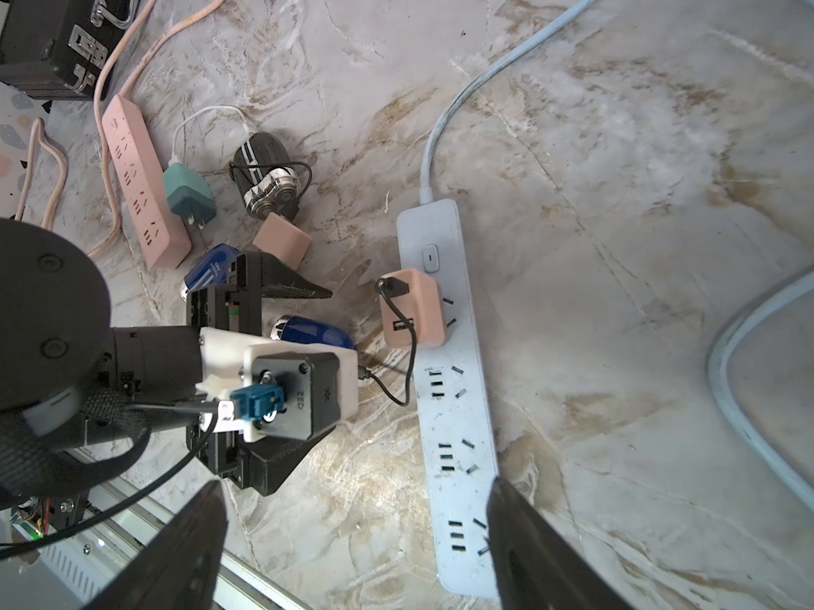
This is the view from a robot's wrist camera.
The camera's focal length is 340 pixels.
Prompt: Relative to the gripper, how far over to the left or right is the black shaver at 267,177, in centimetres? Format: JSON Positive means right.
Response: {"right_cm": -8.0}

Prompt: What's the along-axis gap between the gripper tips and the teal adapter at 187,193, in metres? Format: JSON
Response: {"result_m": 0.277}

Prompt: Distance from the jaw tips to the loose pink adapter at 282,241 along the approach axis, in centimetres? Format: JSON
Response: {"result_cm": 21.7}

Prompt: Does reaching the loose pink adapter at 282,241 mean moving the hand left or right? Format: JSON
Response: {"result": "left"}

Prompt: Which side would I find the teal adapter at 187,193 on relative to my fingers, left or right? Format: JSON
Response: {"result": "left"}

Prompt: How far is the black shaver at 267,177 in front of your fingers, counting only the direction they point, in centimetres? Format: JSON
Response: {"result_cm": 24.8}

